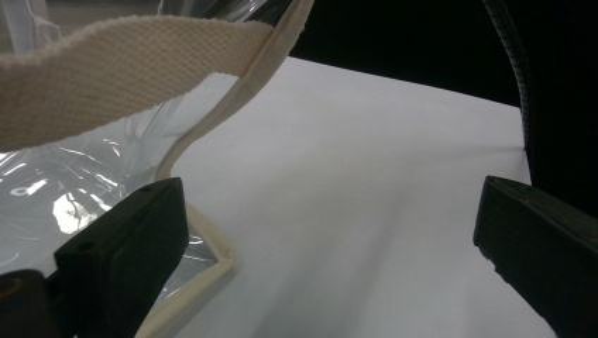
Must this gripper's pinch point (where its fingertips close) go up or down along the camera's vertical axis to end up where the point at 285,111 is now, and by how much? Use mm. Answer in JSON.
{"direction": "up", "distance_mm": 80}

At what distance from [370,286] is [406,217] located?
0.078 metres

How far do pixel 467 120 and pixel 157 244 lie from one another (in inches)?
18.56

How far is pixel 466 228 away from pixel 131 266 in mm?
234

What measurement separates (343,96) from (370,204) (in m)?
0.271

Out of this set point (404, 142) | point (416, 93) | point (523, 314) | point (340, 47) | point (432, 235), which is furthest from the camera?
point (340, 47)

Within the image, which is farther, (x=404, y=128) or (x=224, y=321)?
(x=404, y=128)

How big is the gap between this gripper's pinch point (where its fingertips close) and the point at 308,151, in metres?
0.196

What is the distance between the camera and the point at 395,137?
1.188 ft

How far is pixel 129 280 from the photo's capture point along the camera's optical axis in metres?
0.063

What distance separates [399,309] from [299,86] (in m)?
0.388

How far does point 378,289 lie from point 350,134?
0.694 ft

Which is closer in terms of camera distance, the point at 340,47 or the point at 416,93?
the point at 416,93

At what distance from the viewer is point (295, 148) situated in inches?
12.19

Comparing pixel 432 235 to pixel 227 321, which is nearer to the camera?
pixel 227 321

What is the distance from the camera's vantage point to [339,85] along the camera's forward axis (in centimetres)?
52.1

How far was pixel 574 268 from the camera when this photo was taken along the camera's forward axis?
0.061 metres

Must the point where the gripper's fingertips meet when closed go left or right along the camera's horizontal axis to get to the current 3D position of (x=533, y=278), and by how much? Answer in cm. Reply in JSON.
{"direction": "right", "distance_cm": 4.5}

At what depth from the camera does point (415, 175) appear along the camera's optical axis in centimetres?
29.2

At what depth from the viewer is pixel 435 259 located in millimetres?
200

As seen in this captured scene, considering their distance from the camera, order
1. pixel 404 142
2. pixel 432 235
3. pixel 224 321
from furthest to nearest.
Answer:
pixel 404 142 > pixel 432 235 > pixel 224 321

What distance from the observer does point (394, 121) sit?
407 mm

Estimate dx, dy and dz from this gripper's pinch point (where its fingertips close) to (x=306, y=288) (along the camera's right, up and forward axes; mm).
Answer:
(-5, -59, 56)

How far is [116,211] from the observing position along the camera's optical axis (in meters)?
0.070

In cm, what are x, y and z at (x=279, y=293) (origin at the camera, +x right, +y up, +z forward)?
(-1.0, -6.7, 16.4)

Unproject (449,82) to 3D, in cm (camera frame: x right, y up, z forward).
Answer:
(27.6, 16.0, 56.1)

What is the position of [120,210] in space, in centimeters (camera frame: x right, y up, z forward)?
(-4.1, -1.0, 7.1)
